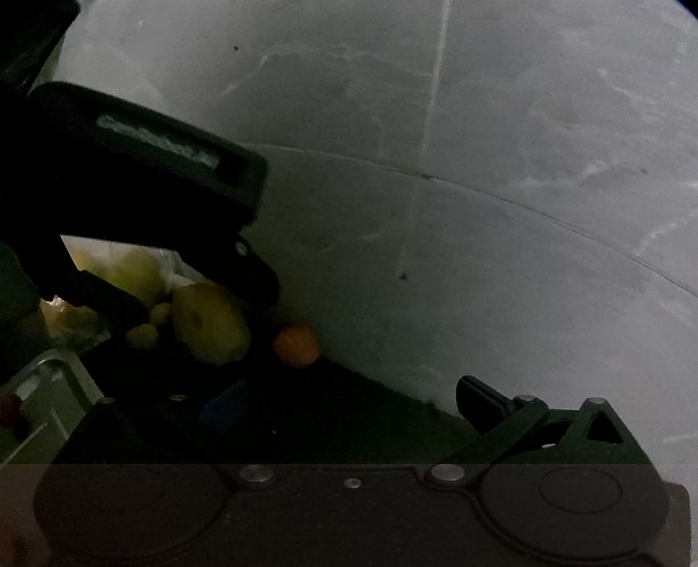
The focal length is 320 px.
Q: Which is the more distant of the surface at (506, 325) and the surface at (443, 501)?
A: The surface at (506, 325)
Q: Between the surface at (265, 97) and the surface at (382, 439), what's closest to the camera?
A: The surface at (265, 97)
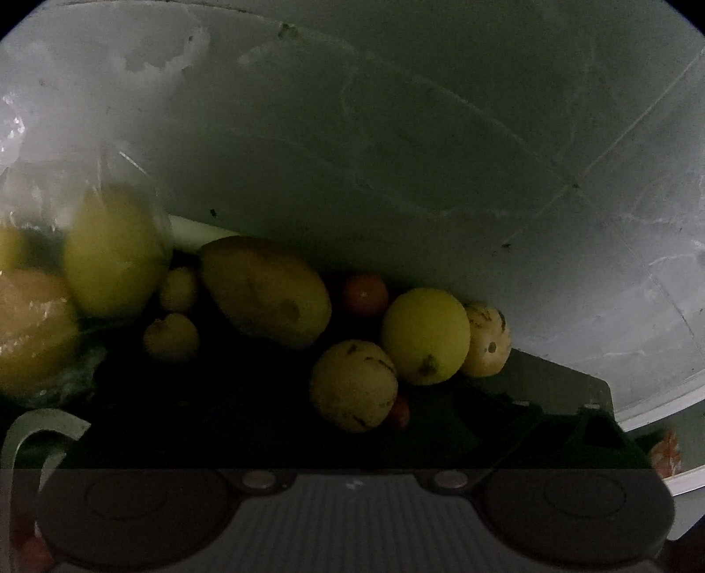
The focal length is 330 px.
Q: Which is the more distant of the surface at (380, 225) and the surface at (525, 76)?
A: The surface at (380, 225)
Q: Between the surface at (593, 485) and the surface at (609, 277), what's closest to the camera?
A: The surface at (593, 485)
